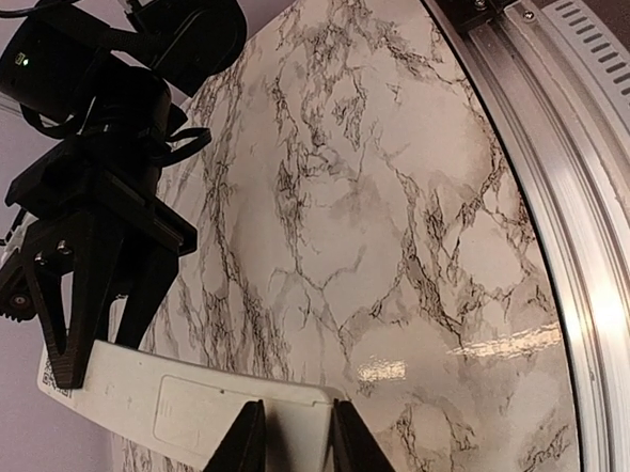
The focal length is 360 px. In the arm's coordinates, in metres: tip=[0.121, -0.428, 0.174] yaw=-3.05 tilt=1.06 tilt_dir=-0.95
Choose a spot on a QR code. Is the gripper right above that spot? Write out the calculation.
QR code: pixel (47, 379)
Going straight down, the gripper lands at: (298, 416)
Gap right in the picture ≈ -0.119 m
Gap up in the picture ≈ 0.002 m
Picture right, in the arm's axes = (cos(yaw), sin(yaw)) = (cos(-3.05), sin(-3.05)) = (-0.996, -0.091)
Picture up, in the arm's axes = (-sin(yaw), cos(yaw)) = (0.091, -0.996)
Move = gap right × picture right + gap up × picture up = -0.119 × (-0.996, -0.091) + 0.002 × (0.091, -0.996) = (0.119, 0.009) m
Goal = tip + move = (0.121, -0.428) + (0.119, 0.009) = (0.240, -0.419) m
Distance to move = √(0.119² + 0.009²) = 0.119 m
Lined up (within 0.02 m)? 0.119 ≥ 0.02, so no
